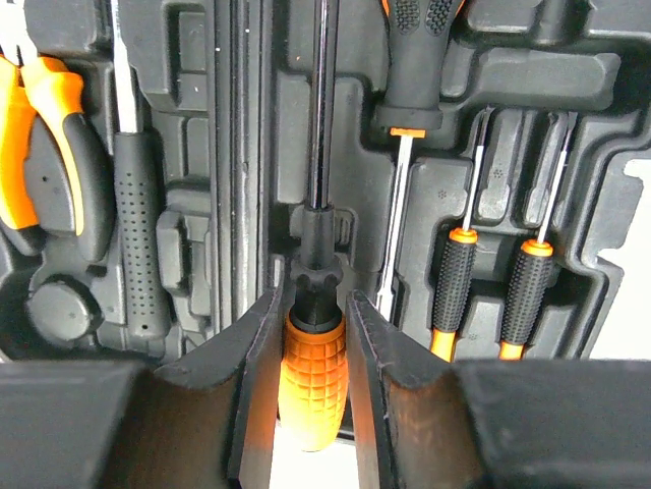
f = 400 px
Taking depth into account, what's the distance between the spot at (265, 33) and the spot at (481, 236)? 11.5 cm
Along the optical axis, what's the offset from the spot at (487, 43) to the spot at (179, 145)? 4.0 cm
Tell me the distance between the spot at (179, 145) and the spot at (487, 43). 13.5 cm
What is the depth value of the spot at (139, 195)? 18.1 cm
